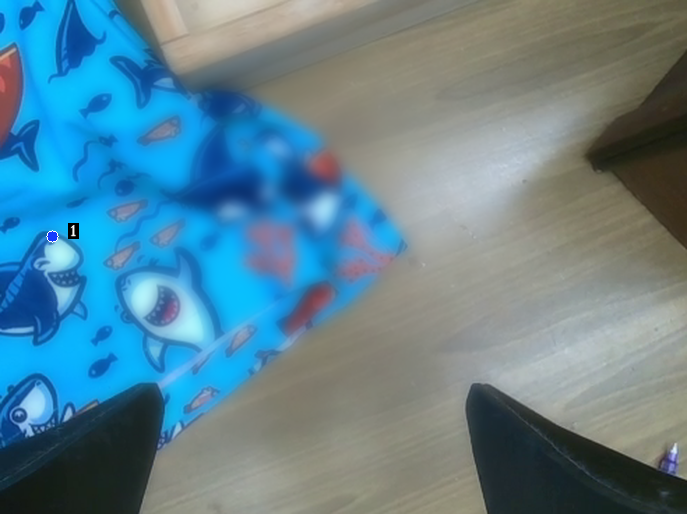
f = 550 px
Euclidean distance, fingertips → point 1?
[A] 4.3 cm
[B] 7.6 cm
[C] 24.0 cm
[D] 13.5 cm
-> [C]
